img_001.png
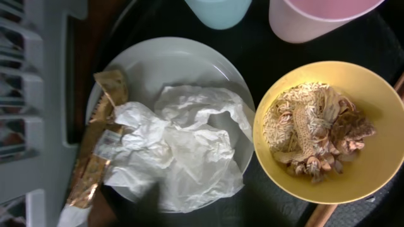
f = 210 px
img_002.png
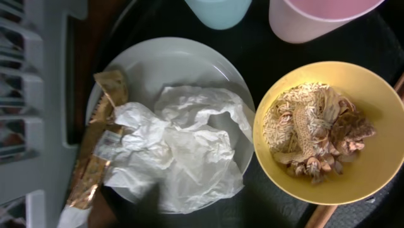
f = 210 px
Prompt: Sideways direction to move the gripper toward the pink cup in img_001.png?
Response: right

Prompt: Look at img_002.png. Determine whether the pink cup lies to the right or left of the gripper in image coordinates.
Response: right

